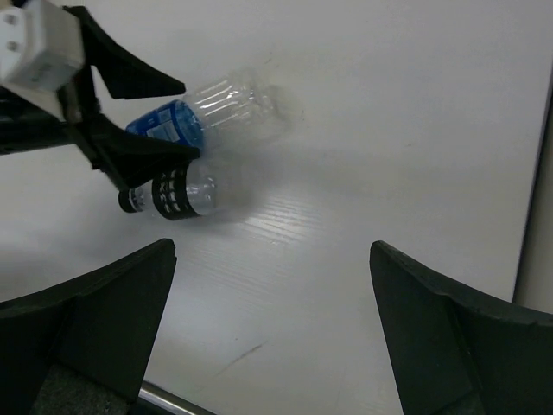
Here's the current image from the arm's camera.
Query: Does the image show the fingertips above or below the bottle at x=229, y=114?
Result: Below
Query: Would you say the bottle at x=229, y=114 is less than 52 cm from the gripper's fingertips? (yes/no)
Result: Yes
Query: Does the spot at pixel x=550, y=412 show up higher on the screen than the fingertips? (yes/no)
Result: No
